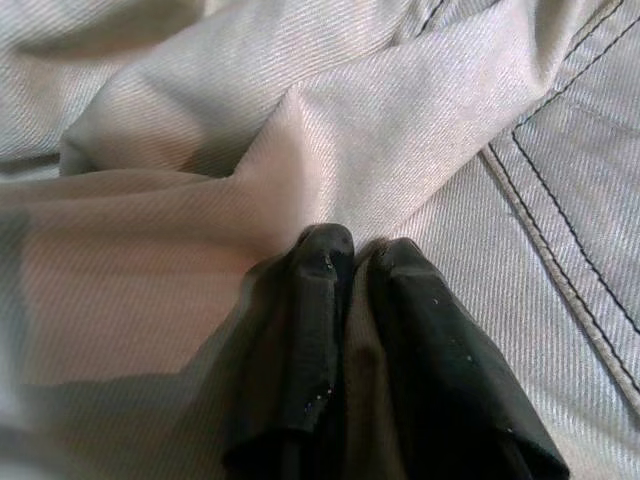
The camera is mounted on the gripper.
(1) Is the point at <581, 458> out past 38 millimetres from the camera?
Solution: Yes.
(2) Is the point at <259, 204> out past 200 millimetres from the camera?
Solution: No.
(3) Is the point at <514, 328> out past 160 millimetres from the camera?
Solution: No.
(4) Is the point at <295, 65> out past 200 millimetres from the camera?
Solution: No.
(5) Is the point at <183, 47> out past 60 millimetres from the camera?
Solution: Yes.
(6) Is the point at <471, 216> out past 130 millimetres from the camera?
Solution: No.
